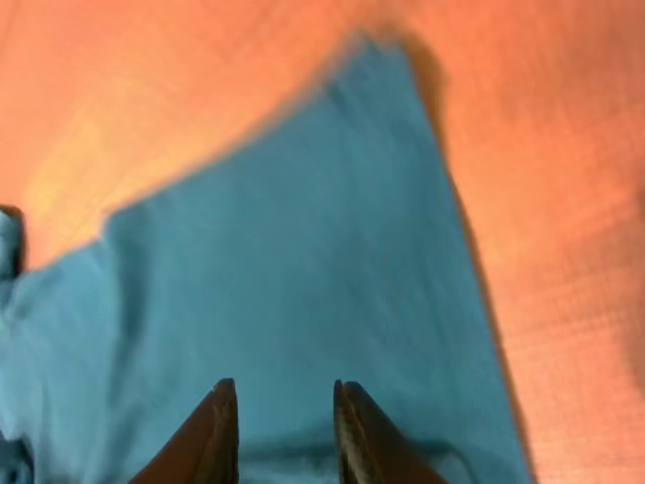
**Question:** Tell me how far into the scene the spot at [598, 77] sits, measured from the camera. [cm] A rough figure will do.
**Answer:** ~13 cm

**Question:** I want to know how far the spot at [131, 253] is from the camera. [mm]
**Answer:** ~281 mm

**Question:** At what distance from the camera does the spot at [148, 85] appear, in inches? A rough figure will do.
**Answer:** ~10 in

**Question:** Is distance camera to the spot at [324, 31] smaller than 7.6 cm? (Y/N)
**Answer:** N

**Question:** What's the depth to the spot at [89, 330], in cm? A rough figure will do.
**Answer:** ~33 cm

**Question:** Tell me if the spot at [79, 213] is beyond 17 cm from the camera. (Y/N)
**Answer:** Y

